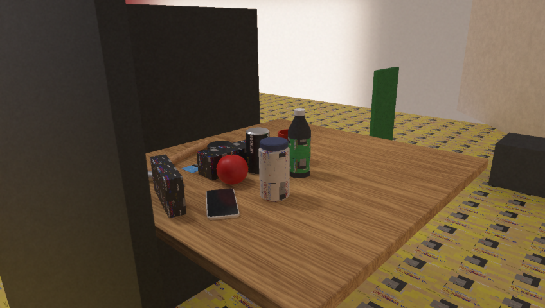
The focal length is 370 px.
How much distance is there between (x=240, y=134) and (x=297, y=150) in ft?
1.641

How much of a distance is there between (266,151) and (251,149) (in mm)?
182

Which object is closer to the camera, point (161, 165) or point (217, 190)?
point (161, 165)

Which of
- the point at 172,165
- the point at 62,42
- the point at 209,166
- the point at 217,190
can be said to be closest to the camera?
the point at 62,42

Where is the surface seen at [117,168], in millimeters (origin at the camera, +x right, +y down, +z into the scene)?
(-110, 10, 263)

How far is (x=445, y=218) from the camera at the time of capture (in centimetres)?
238.6

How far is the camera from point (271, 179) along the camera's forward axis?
84.6cm

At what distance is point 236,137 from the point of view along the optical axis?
1.396 meters

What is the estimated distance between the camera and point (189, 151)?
1.181 m

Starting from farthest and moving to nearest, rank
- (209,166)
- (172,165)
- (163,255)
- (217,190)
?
(163,255), (209,166), (217,190), (172,165)

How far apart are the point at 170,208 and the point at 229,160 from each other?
20.9 centimetres

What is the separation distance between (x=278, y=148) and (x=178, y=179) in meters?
0.226

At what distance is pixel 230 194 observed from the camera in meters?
0.892

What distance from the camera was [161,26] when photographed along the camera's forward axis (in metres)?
1.331

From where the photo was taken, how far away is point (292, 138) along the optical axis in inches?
38.53

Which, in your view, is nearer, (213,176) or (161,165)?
(161,165)

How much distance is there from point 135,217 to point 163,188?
21.28 inches

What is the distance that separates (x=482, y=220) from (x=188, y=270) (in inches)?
72.77

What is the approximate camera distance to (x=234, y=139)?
137.2cm

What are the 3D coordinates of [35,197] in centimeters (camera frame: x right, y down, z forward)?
(-30.0, 5.6, 46.8)

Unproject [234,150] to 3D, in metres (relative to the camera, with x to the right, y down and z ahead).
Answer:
(-0.107, -0.010, 1.032)

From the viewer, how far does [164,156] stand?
91.6 cm
